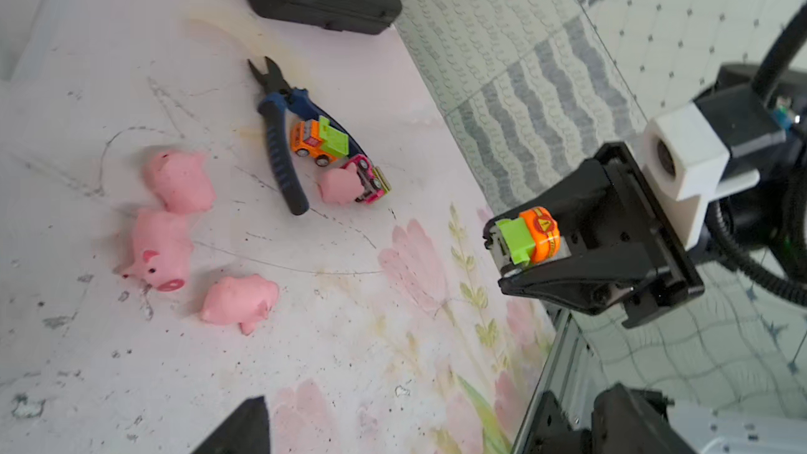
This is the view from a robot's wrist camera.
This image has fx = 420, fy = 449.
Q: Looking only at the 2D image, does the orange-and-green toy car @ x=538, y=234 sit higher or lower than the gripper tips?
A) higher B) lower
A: A
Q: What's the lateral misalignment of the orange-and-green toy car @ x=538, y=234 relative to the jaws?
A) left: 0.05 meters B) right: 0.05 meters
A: B
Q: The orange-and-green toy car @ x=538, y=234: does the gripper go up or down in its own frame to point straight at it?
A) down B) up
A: A
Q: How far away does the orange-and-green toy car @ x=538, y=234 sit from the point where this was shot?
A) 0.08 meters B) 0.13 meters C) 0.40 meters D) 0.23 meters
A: D
